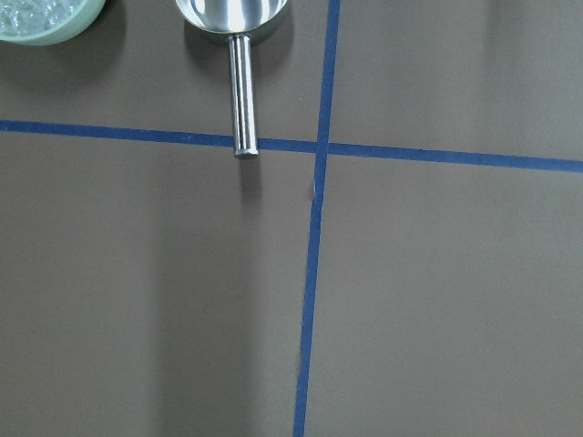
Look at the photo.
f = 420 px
What is the distance between the camera and point (246, 329)?
377 millimetres.
Determine the distance from point (246, 329) to point (5, 197).
251 millimetres.
What's the distance to point (225, 421) from the camera position?
379 millimetres.
Find the distance between point (150, 306) and the camera.
380 millimetres.
Give me the range from the camera to point (270, 288).
376 millimetres.
How far away from the viewer does point (211, 299) sit?
378 millimetres.
How far do you reckon point (294, 308) is from point (270, 288)?
28 millimetres.
I want to know how far point (5, 197) is from the camera.
383 millimetres.
